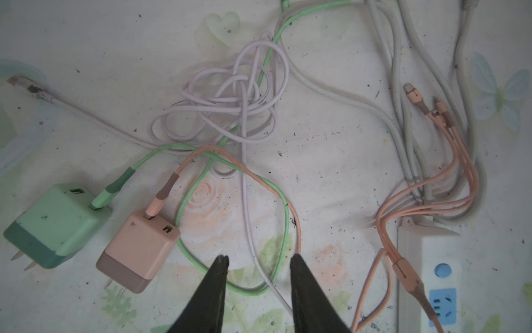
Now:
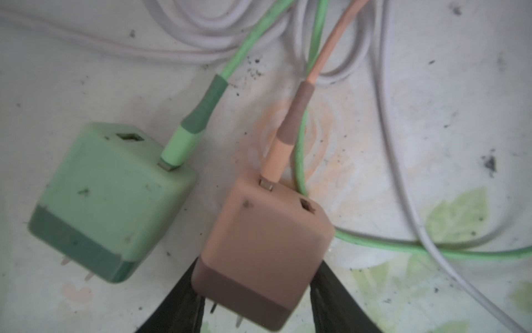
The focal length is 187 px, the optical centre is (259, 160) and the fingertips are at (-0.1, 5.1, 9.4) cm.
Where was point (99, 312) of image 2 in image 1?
[55, 284]
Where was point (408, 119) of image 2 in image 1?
[258, 195]
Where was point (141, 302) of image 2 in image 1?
[88, 279]
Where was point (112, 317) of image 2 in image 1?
[64, 288]
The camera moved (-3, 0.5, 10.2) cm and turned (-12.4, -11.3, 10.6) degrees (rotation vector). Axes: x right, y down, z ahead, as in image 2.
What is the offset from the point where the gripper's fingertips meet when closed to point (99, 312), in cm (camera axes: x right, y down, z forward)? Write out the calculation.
In image 1: (55, 284)
Lens distortion: small
Corrected for the turn = (55, 284) rotated by (12.4, 11.3, -10.6) degrees = (154, 242)
Shift in y = 242 - 312 = -70 px
Pixels from centre = 242 - 160 = 82 px
Depth = (focal length · move down - pixels from centre · move ahead) / shift = (187 · 0.5 - 82 · 10.2) / (-70) = (93.5 - 836.4) / (-70) = -742.9 / (-70) = 10.6 cm
Right of the camera ≈ -9.1 cm
Down from the camera ≈ 8.1 cm
From the fingertips = (right, down, depth) - fingertips = (-9.1, 8.1, 10.6) - (-0.1, 5.1, 9.4) = (-9.0, 3.0, 1.2) cm
Between the fingers? no
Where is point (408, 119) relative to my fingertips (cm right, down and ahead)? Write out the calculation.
In image 1: (258, 195)
Lens distortion: small
Corrected for the turn = (258, 195) rotated by (12.4, 11.3, -10.6) degrees = (298, 151)
Shift in x = 298 - 408 = -110 px
Pixels from centre = 298 - 259 = 39 px
Depth = (focal length · move right - pixels from centre · move ahead) / shift = (187 · (-3) - 39 · 10.2) / (-110) = (-561 - 397.8) / (-110) = -958.8 / (-110) = 8.7 cm
Right of the camera = (x - centre x) · depth / focal length = (408 - 259) · 8.7 / 187 = 6.9 cm
Down from the camera = (y - centre y) · depth / focal length = (119 - 160) · 8.7 / 187 = -1.9 cm
From the fingertips = (right, down, depth) - fingertips = (6.9, -1.9, 8.7) - (-0.1, 5.1, 9.4) = (7.0, -7.0, -0.7) cm
Between the fingers? no
